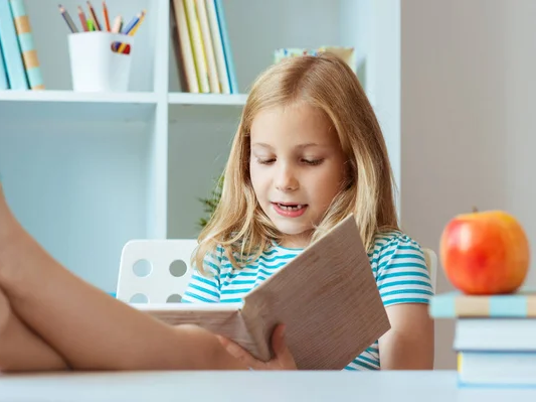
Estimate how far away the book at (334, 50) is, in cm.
213.0
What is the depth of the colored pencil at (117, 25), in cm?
212.3
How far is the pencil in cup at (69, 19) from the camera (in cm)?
213.3
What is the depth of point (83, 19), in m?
2.12
